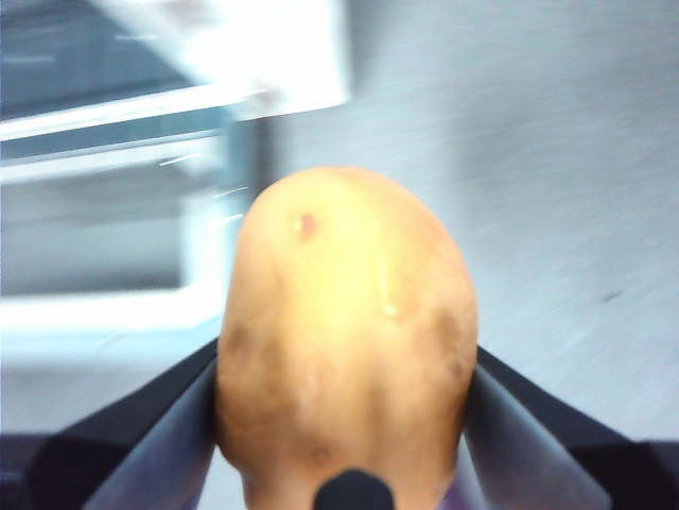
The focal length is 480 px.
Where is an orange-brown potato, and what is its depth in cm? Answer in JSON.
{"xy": [347, 340], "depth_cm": 8.4}
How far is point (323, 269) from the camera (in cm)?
8.7
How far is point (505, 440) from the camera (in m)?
0.098
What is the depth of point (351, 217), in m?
0.091
